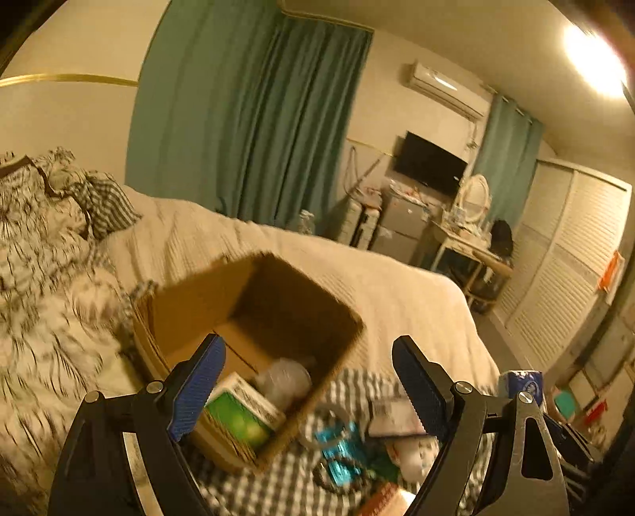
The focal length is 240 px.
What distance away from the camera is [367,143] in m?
2.058

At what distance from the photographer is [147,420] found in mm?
54

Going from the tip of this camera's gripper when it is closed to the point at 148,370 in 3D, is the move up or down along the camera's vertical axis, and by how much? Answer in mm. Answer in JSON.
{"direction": "down", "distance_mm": 82}

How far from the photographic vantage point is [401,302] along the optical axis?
60.7cm

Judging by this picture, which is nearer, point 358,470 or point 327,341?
point 358,470

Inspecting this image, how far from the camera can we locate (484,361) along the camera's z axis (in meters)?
0.551

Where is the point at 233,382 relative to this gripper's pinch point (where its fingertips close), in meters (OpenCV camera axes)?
(-0.095, 0.106, 0.149)

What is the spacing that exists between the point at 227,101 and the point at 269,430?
1.981 meters

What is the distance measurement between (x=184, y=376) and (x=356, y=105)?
8.170 ft

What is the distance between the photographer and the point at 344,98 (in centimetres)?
185.4

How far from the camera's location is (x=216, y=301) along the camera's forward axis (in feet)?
1.305

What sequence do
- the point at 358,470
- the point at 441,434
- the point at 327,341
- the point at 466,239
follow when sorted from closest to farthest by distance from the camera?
the point at 441,434
the point at 358,470
the point at 327,341
the point at 466,239

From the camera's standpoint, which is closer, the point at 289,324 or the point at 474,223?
the point at 289,324

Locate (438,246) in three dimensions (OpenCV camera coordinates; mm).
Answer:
(1206, -235, 2024)

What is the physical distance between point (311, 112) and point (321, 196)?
86.0 cm

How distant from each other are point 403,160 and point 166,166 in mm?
1999

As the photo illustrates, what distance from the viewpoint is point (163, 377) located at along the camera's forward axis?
199mm

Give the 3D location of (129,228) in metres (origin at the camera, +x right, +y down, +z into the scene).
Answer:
(-0.523, -0.125, 0.567)

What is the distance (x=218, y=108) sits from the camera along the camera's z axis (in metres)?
1.362

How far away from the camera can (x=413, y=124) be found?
6.192 ft

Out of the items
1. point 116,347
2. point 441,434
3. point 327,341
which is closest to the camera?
point 441,434

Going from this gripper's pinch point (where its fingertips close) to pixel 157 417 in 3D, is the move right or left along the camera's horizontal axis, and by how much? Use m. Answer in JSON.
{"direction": "left", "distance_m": 0.047}

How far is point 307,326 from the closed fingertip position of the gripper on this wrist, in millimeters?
303

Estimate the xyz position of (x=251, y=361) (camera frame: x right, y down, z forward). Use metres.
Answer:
(-0.100, 0.158, 0.404)

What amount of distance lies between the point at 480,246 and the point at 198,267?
8.251 ft

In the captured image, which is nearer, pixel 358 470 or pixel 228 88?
pixel 358 470

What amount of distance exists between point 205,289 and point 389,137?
2299 mm
